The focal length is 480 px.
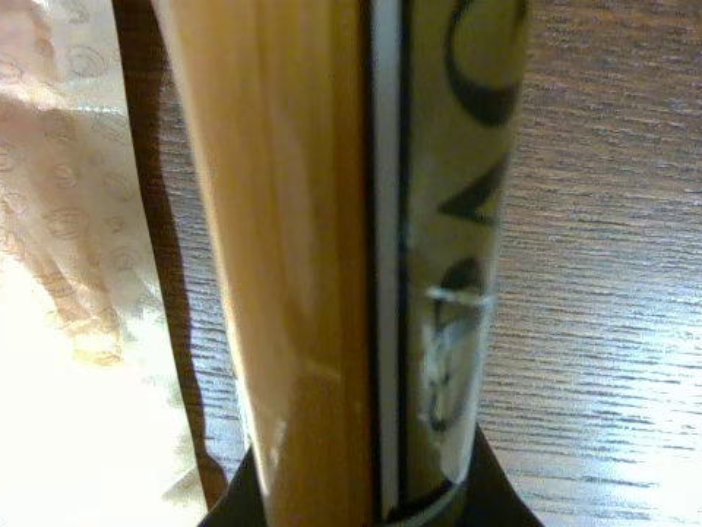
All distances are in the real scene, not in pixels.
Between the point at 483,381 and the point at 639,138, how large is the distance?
62 millimetres

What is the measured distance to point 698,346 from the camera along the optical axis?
9.9 centimetres

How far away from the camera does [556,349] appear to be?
0.344 ft

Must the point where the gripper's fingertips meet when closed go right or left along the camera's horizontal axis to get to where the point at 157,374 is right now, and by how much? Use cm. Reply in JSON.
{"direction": "left", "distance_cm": 4.9}

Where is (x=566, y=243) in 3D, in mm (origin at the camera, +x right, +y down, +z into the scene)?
(45, -4, 96)

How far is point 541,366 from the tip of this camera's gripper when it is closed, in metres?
0.042

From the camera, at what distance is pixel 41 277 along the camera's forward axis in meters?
0.091

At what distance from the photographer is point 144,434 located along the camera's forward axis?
11.3 centimetres

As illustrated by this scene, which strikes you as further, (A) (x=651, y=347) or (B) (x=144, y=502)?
(B) (x=144, y=502)

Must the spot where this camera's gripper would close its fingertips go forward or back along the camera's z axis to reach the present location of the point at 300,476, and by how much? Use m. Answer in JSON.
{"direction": "back", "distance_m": 0.039}

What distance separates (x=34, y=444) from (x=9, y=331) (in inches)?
1.30

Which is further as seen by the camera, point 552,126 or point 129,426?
point 129,426

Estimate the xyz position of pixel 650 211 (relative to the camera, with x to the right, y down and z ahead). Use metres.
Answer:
(0.060, -0.010, 0.091)

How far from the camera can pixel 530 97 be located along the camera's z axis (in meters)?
0.088

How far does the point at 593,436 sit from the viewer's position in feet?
0.366

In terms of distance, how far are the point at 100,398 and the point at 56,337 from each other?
0.017 m

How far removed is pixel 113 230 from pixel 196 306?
2.6 centimetres

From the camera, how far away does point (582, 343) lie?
103 millimetres

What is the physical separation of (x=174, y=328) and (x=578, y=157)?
96 millimetres

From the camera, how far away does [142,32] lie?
0.085 meters

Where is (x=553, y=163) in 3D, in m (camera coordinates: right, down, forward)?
(0.040, -0.020, 0.091)

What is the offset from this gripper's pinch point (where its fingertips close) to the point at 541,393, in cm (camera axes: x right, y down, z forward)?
(4.0, -0.3, 1.5)

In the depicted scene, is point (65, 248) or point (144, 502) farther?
point (144, 502)

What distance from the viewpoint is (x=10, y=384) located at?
0.104m
